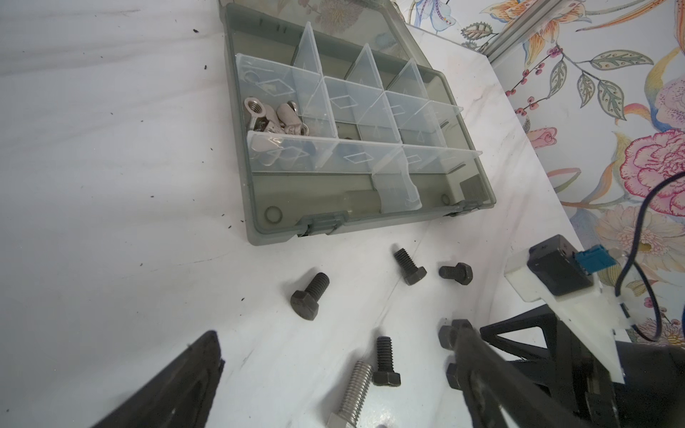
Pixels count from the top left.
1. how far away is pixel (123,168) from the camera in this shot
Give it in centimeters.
17.4cm
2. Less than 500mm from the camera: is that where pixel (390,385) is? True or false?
true
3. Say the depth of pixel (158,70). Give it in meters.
0.210m
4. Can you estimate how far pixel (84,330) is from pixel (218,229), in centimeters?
8.8cm
